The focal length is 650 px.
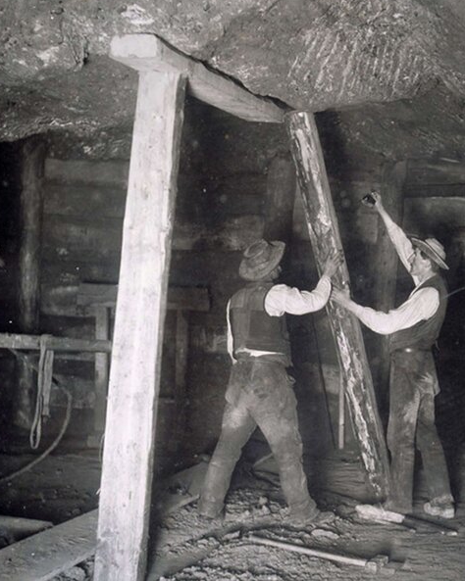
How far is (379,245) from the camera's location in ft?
22.6

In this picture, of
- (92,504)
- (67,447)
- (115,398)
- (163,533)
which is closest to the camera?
(115,398)

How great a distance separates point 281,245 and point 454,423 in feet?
14.8

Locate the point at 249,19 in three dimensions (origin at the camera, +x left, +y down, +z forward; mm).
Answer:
(-99, -1544, 3722)

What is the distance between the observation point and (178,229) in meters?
7.25

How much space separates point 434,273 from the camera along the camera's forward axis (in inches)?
201

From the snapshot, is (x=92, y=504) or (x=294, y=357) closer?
(x=92, y=504)

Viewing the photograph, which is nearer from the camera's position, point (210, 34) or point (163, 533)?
point (210, 34)

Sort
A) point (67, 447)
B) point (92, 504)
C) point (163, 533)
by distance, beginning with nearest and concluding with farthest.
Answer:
1. point (163, 533)
2. point (92, 504)
3. point (67, 447)

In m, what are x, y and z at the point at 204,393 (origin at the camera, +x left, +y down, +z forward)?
(0.31, 1.15, 7.21)

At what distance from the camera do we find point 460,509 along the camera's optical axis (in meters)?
5.17

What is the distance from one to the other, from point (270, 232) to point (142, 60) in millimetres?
3393

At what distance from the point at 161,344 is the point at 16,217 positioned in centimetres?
423

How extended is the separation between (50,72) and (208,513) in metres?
3.33

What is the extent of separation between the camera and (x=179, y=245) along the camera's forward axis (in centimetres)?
724

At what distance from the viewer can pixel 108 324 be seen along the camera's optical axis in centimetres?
685

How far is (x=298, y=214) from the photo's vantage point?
276 inches

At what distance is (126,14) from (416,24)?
5.69ft

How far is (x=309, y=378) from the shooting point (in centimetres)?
704

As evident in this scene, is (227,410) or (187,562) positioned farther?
(227,410)

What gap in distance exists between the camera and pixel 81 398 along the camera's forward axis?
726 centimetres

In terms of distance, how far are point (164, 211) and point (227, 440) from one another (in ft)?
6.62

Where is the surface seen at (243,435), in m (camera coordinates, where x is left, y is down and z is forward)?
(-0.09, 1.11, 4.89)
